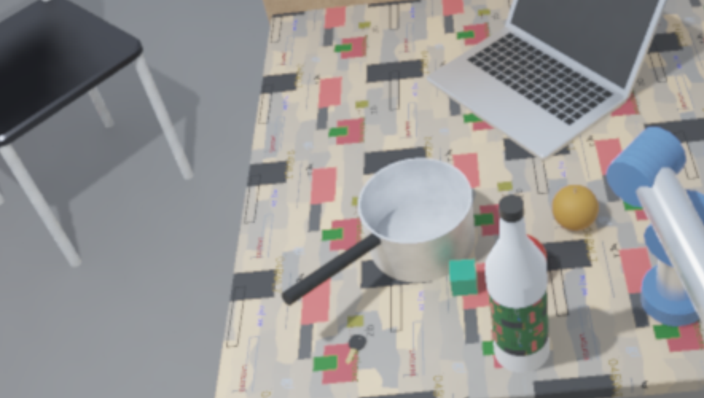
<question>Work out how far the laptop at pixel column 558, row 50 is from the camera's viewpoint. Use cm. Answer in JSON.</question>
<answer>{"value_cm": 167}</answer>
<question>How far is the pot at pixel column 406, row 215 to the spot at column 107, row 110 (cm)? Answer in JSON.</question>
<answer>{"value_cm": 161}</answer>
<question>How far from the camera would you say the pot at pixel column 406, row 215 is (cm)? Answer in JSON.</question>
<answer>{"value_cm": 148}</answer>
